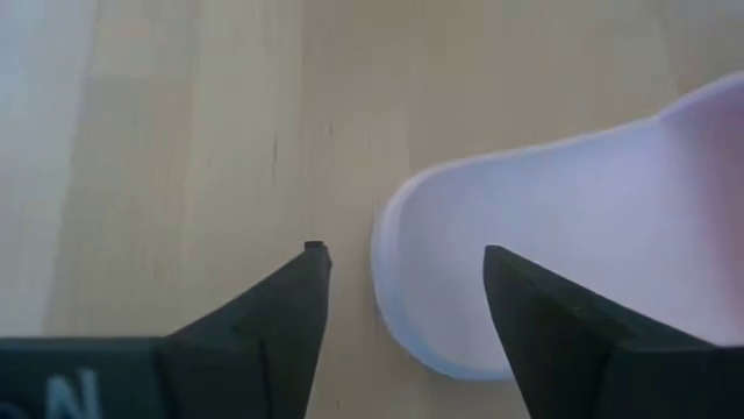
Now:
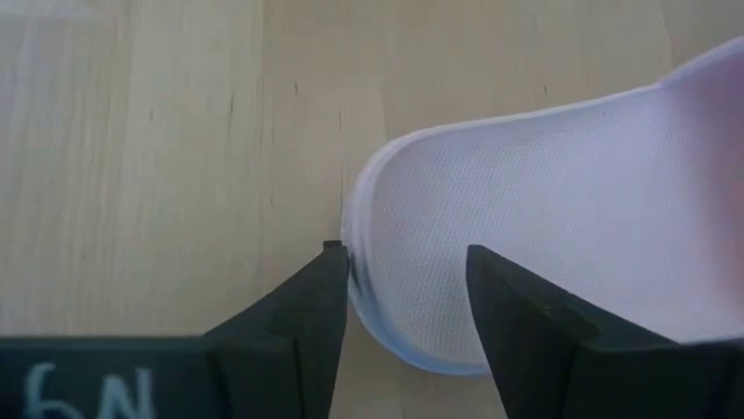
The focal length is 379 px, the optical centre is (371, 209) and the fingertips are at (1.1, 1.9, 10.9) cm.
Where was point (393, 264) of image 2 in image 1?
[418, 281]
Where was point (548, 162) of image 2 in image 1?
[556, 189]
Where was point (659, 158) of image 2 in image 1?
[662, 184]
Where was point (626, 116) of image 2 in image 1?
[628, 146]
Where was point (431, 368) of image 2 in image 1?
[455, 374]
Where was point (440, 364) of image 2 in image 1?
[464, 370]
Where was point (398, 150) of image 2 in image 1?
[422, 180]
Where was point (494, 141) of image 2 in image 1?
[506, 172]
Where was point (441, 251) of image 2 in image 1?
[463, 265]
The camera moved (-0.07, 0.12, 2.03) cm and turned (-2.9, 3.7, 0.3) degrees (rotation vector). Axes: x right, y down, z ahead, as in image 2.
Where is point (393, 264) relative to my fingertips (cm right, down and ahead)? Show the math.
In image 1: (418, 281)
Lens distortion: small
Without the rotation = (418, 281) rotated by (2.9, -3.7, -0.3) degrees = (393, 261)
Shift in y = 261 - 264 = -3 px, too small to triangulate
Depth ~ 11.4 cm
Right of the camera = (x - centre x) * depth / focal length = (393 - 371) * 11.4 / 379 = 0.7 cm
Down from the camera = (y - centre y) * depth / focal length = (264 - 209) * 11.4 / 379 = 1.7 cm
Offset = (right, down, depth) - fingertips = (0.7, 1.7, 11.4) - (1.1, 1.9, 10.9) = (-0.4, -0.2, 0.5) cm
Between the fingers? maybe
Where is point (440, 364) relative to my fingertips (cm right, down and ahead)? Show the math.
In image 1: (464, 370)
Lens distortion: small
Without the rotation = (464, 370) rotated by (2.9, -3.7, -0.3) degrees = (438, 345)
Shift in y = 345 - 364 = -19 px
Pixels from centre = 345 - 209 = 136 px
Depth = (focal length * move down - pixels from centre * move ahead) / shift = (379 * 0.12 - 136 * 2.03) / (-19) = (45.48 - 276.08) / (-19) = -230.6 / (-19) = 12.1 cm
Right of the camera = (x - centre x) * depth / focal length = (440 - 371) * 12.1 / 379 = 2.2 cm
Down from the camera = (y - centre y) * depth / focal length = (364 - 209) * 12.1 / 379 = 4.9 cm
Offset = (right, down, depth) - fingertips = (2.2, 4.9, 12.1) - (1.1, 1.9, 10.9) = (1.1, 3.0, 1.2) cm
Between the fingers? no
